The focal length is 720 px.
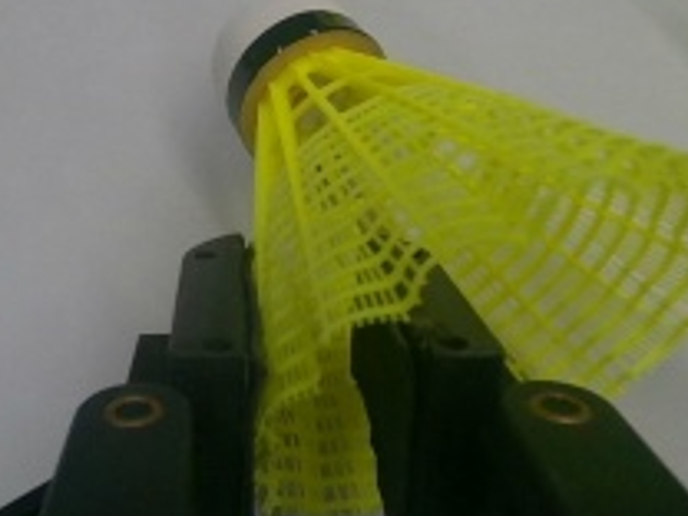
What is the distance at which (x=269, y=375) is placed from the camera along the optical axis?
76 mm

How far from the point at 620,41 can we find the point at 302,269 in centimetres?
10.5

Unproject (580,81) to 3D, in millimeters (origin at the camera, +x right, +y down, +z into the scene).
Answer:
(45, -35, 147)

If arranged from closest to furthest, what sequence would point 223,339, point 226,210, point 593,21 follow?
1. point 223,339
2. point 226,210
3. point 593,21

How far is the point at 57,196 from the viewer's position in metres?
0.123

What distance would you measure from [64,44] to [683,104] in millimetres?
121

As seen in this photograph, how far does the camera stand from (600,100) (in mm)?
146

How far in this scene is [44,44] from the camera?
135 mm

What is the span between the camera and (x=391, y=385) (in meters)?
0.078

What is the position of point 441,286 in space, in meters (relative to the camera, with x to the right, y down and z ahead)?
(0.011, 0.003, 0.083)

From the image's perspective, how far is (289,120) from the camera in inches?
3.51

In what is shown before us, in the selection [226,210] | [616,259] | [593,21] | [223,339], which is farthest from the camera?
[593,21]

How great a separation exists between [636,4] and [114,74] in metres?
0.108

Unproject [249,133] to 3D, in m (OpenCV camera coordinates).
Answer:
(-0.013, -0.017, 0.099)

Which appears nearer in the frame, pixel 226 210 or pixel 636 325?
pixel 636 325

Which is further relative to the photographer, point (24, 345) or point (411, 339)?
point (24, 345)

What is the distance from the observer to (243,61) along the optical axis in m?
0.098

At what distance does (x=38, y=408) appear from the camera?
0.353ft

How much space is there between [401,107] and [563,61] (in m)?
0.072

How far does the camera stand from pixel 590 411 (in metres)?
0.070

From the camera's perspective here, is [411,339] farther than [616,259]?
No

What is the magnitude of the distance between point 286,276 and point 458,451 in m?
0.025
